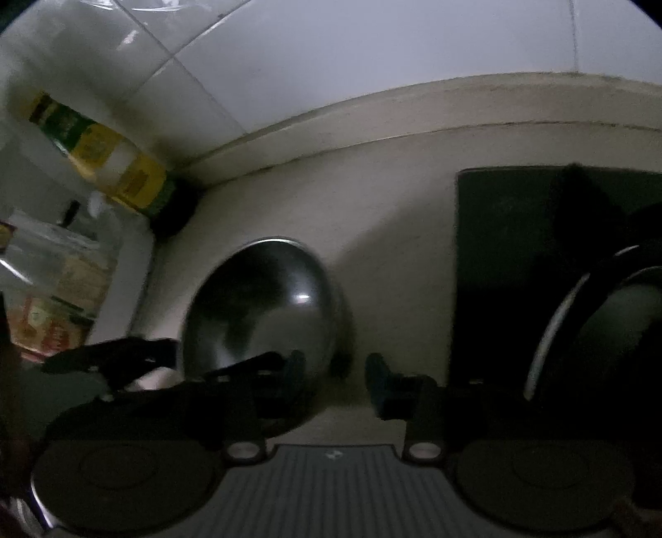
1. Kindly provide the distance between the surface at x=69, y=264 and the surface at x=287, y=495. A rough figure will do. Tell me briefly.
Somewhere around 35 centimeters.
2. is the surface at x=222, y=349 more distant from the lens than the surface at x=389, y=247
Nope.
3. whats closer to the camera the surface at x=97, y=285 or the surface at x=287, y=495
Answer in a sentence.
The surface at x=287, y=495 is closest.
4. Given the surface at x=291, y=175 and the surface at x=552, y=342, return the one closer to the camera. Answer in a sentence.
It's the surface at x=552, y=342.
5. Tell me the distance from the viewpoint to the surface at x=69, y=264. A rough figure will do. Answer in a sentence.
I'd estimate 24 centimeters.
